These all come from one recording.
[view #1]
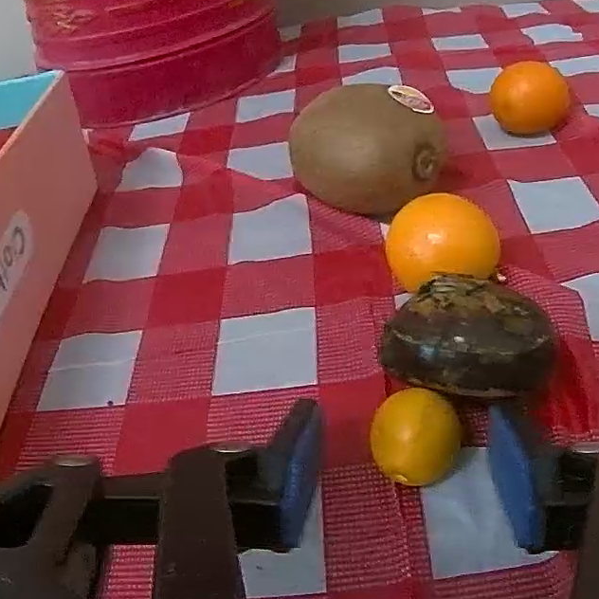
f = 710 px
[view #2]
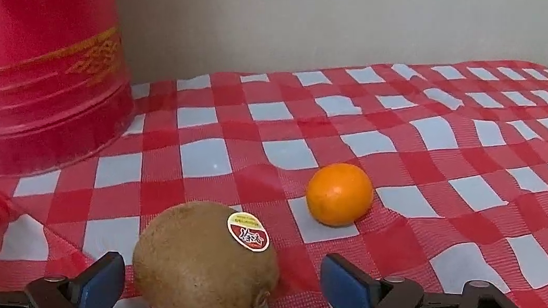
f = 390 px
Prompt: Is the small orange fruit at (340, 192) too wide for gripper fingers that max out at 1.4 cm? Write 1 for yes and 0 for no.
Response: 1

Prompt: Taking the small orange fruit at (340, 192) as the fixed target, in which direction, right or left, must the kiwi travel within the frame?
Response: right

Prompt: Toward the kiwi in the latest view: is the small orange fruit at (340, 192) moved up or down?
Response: down

